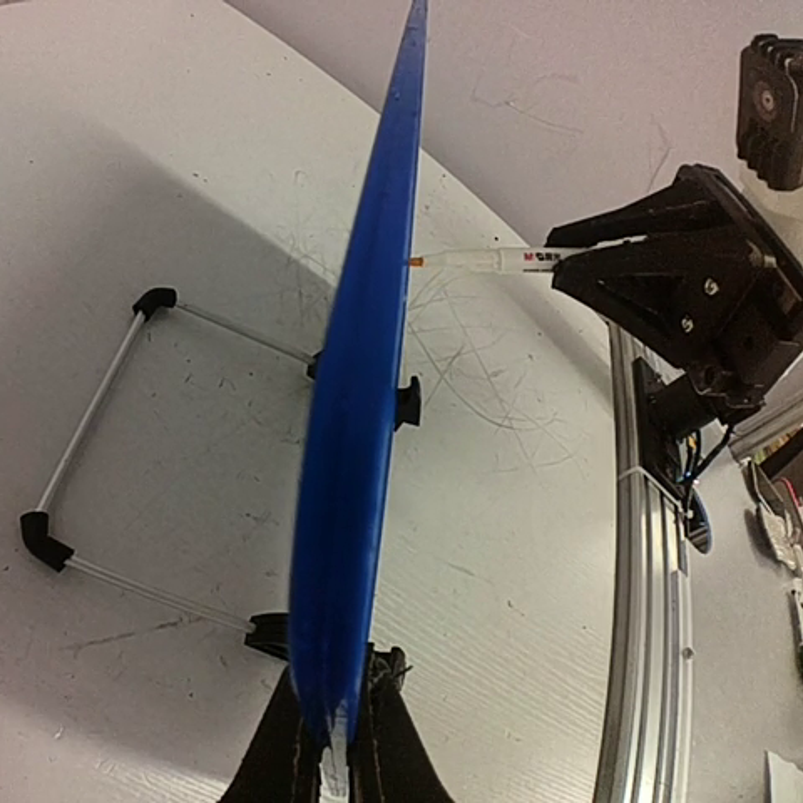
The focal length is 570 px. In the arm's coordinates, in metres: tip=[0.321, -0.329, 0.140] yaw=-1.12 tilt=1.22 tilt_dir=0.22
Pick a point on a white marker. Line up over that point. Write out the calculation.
White marker: at (501, 260)
Going straight down, the gripper lands at: (147, 726)
Gap right in the image ≈ 0.064 m
Gap up in the image ≈ 0.156 m
Image right, in the arm's axes = (cos(yaw), sin(yaw)) = (cos(-1.12), sin(-1.12)) = (0.436, -0.900)
Image up, in the arm's axes = (-sin(yaw), cos(yaw)) = (0.900, 0.436)
Move = gap right · image right + gap up · image up = 0.064 · (0.436, -0.900) + 0.156 · (0.900, 0.436) = (0.168, 0.010) m
New position = tip + move = (0.321, -0.329) + (0.168, 0.010) = (0.489, -0.319) m
Length of the move = √(0.168² + 0.010²) = 0.168 m
Lined up already (within 0.02 m)? 0.168 ≥ 0.02, so no
